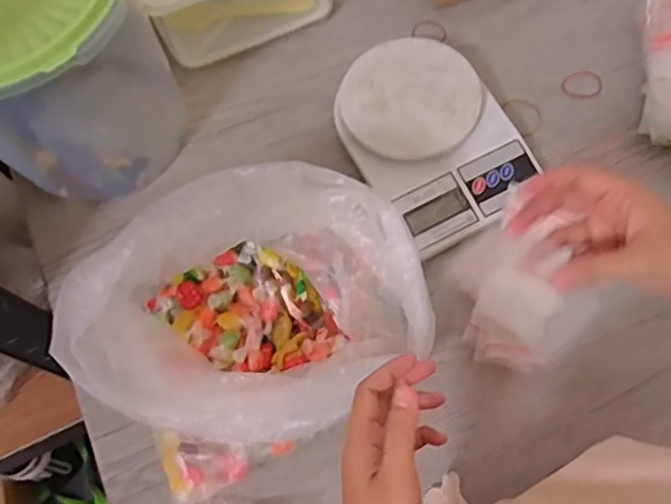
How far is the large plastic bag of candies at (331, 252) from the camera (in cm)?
44.9
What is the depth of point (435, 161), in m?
0.56
